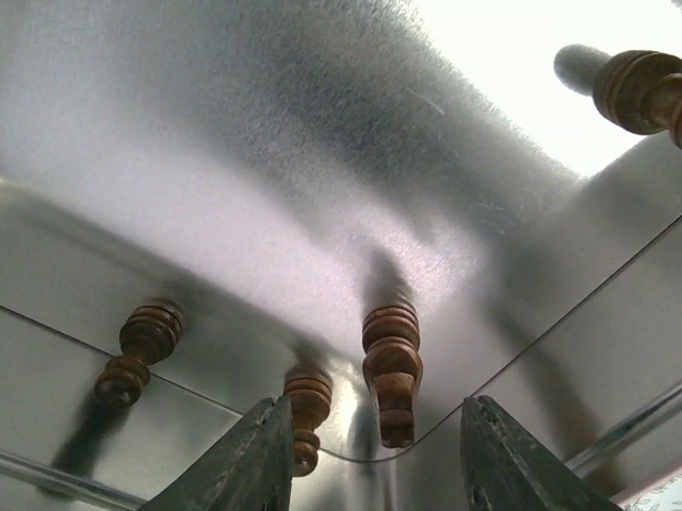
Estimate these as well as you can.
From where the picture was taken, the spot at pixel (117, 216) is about 12.7cm away.
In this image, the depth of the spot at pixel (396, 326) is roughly 13.1cm.
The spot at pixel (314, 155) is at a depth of 11.5cm.
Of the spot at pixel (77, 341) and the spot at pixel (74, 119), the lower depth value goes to the spot at pixel (74, 119).
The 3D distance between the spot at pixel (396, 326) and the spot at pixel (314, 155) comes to 5.3cm.
